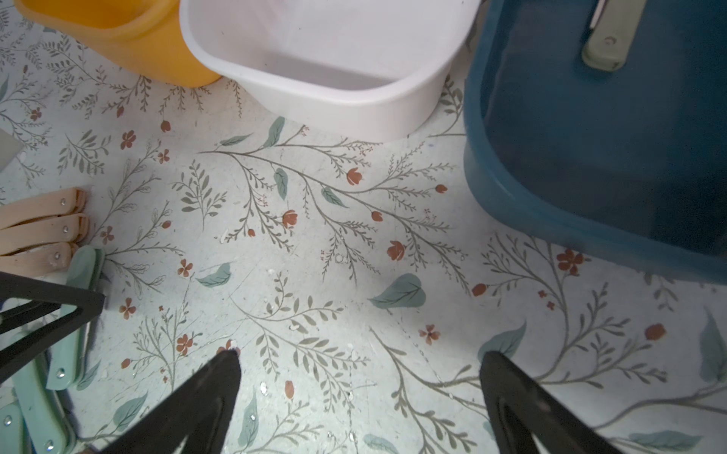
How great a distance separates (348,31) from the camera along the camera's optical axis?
198 mm

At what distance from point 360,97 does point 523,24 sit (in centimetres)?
14.3

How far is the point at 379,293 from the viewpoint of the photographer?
161 mm

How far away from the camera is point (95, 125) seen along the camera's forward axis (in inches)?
9.37

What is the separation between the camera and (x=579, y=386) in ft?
0.435

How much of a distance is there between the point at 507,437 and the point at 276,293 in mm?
140

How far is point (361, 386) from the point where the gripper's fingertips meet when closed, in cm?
7.1

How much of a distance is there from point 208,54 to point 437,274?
6.79 inches

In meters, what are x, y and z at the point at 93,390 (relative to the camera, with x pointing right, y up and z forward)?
(-0.196, -0.116, 0.187)

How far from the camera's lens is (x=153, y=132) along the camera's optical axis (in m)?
0.222

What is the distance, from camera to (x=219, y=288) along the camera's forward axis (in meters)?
0.183

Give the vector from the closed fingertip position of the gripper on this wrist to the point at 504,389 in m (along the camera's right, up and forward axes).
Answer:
(0.046, 0.000, -0.013)

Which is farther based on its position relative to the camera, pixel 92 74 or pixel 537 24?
pixel 92 74

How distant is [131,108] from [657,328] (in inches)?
15.99

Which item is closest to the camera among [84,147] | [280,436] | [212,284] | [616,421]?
[616,421]

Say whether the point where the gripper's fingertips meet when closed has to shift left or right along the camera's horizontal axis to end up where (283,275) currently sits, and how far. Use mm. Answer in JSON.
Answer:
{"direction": "left", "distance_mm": 53}

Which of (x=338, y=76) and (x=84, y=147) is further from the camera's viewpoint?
(x=84, y=147)

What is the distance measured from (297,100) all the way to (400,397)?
168mm

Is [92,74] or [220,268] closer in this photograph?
[220,268]

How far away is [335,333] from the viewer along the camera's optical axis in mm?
161

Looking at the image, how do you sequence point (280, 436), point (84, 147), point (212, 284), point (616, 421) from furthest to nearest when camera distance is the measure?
point (84, 147), point (212, 284), point (280, 436), point (616, 421)

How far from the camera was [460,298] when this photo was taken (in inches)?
5.95

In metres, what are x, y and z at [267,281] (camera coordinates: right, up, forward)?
(-0.064, -0.038, 0.177)

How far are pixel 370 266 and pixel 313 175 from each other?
0.073 m

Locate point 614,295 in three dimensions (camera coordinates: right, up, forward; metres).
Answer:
(0.137, -0.037, 0.137)

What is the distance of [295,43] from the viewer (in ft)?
0.672

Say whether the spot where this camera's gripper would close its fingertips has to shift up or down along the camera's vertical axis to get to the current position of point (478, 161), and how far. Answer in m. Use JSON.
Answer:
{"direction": "up", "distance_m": 0.073}
